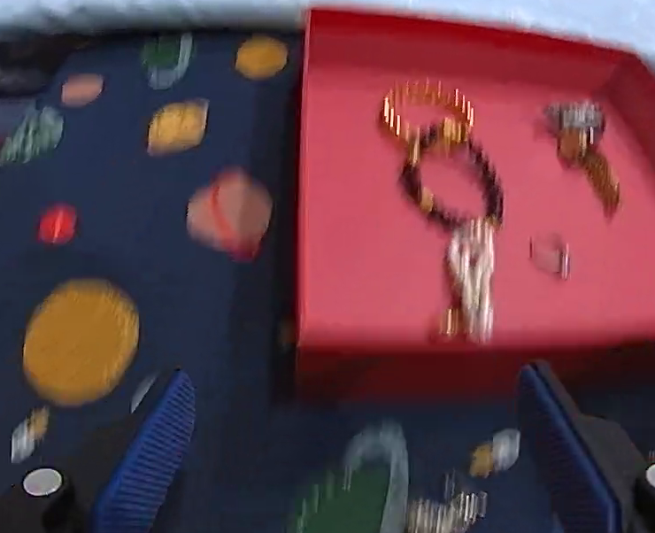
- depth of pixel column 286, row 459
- Looking through the camera, pixel column 286, row 459 is about 18.8 centimetres away.
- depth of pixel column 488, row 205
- Looking through the camera, pixel column 488, row 205 is about 27.6 centimetres away.
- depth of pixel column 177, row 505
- Looking through the camera, pixel column 177, row 505 is about 17.3 centimetres away.
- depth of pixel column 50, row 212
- Looking through the camera, pixel column 50, row 212 is about 25.3 centimetres away.
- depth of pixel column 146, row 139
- Looking through the camera, pixel column 146, row 139 is about 29.3 centimetres away.
